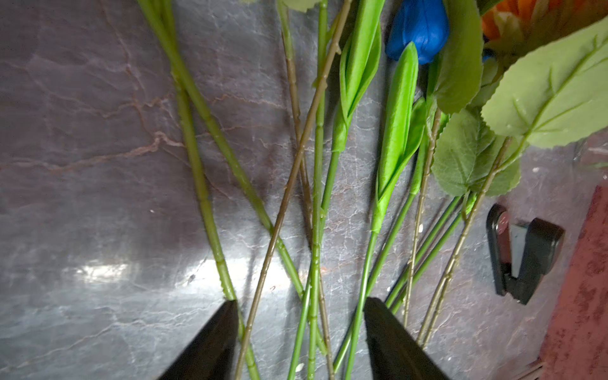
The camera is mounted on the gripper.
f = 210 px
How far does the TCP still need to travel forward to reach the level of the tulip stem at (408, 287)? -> 7.9 centimeters
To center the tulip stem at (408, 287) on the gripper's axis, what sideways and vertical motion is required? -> right by 10.1 centimeters / down by 8.1 centimeters
